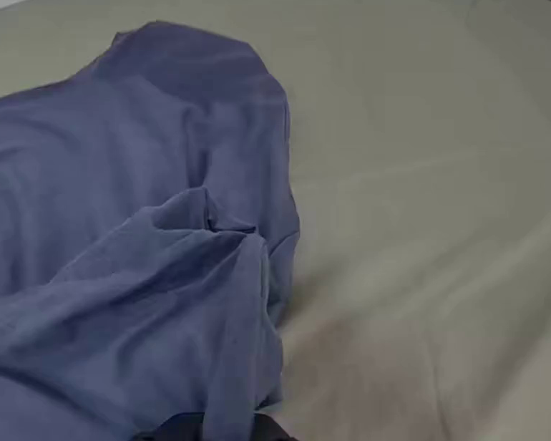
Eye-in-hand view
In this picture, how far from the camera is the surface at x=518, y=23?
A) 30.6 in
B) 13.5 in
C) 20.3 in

C

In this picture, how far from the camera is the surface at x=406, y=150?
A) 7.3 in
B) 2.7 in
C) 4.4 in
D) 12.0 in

D

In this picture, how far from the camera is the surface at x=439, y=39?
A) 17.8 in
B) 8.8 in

A

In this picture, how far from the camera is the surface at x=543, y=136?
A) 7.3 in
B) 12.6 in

B

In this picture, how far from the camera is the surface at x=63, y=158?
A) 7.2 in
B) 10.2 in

B

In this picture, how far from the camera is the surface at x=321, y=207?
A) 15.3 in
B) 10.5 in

B

